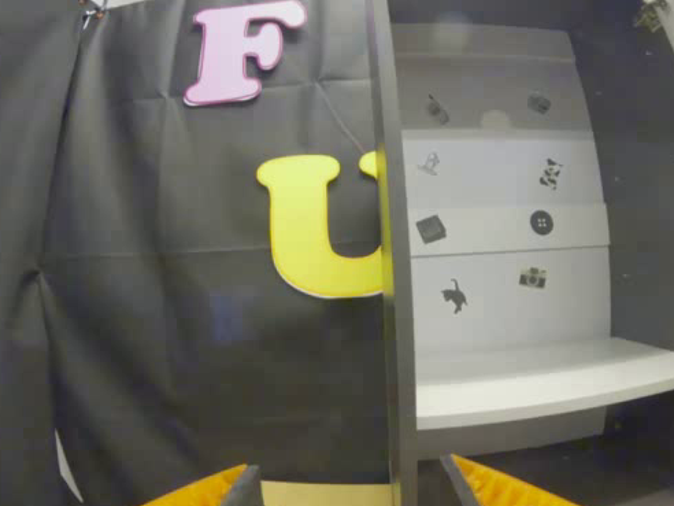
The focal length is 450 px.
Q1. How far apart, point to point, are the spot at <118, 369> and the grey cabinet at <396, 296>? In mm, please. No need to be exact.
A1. 801 mm

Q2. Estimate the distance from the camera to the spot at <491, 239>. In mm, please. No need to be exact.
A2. 682 mm

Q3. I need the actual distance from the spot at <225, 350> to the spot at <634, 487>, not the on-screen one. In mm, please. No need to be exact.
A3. 815 mm

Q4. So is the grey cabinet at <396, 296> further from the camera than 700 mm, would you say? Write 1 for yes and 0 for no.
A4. 0

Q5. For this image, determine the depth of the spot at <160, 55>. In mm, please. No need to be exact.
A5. 970 mm

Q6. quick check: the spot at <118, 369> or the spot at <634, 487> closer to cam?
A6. The spot at <634, 487>

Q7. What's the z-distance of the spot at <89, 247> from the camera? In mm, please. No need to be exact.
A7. 899 mm

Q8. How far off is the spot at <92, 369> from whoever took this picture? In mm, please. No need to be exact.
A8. 879 mm

